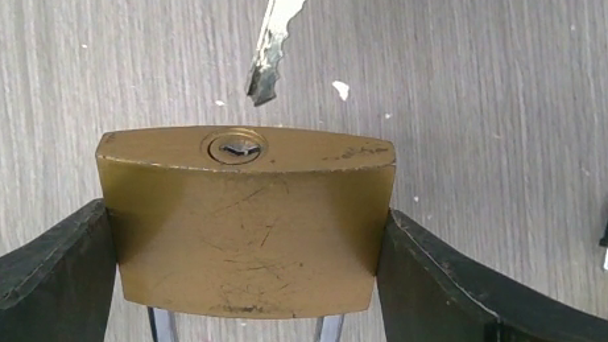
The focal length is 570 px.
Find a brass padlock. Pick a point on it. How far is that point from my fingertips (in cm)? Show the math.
Where the fingertips would meet: at (247, 221), depth ≈ 14.9 cm
Brass padlock: at (245, 206), depth ≈ 12.6 cm
Ahead = object depth - fingertip depth = 12.6 - 14.9 = -2.3 cm
Right of the fingertips ≈ 0.0 cm
Down from the fingertips ≈ -0.6 cm
Distance = √(ahead² + right² + down²) = √((-2.3)² + 0.0² + (-0.6)²) = 2.4 cm
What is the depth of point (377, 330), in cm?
29.8
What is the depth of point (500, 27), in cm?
28.8
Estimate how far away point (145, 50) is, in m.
0.299
